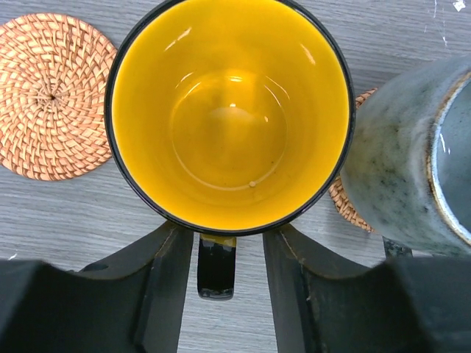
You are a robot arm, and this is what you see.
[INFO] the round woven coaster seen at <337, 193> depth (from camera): 8 inches
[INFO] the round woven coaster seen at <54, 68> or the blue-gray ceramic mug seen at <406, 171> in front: The blue-gray ceramic mug
